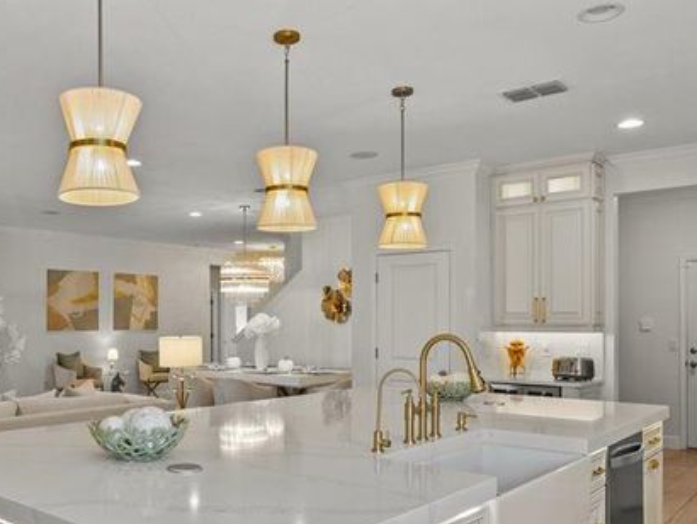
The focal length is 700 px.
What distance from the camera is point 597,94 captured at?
4.51m

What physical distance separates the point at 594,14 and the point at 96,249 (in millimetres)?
8818

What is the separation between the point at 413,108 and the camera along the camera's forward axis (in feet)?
15.1

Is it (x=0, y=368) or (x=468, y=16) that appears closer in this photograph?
(x=468, y=16)

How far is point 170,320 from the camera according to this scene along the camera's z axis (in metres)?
11.5

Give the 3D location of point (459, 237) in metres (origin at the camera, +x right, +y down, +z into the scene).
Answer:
(0.92, -0.19, 6.25)

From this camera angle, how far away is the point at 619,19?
11.2 ft

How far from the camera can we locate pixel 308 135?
5067 mm

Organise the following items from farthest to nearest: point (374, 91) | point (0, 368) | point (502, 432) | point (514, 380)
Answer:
1. point (0, 368)
2. point (514, 380)
3. point (374, 91)
4. point (502, 432)

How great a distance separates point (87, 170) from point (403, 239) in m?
2.26

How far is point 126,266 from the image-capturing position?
1095cm

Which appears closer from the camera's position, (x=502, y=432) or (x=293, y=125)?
(x=502, y=432)

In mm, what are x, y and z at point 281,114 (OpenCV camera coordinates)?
(-453, -928, 4575)

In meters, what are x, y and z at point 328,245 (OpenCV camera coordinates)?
(-0.27, -0.17, 8.30)

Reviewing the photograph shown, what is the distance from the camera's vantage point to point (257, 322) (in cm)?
839

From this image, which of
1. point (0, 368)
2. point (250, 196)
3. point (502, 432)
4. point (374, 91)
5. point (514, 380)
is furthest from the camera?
point (0, 368)

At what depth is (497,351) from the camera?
652 cm

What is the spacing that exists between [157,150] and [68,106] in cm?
319

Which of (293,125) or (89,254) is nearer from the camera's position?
(293,125)

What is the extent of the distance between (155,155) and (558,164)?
329cm

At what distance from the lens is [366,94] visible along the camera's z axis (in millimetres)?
4262

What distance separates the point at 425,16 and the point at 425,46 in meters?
0.36

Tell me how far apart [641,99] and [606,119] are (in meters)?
0.44
